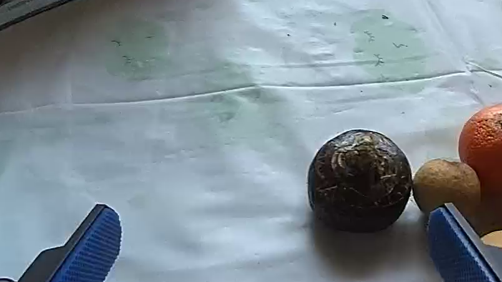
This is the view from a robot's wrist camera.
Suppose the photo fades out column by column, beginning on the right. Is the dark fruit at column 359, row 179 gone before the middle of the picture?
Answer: yes
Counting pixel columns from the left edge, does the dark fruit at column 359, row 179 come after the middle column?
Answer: yes
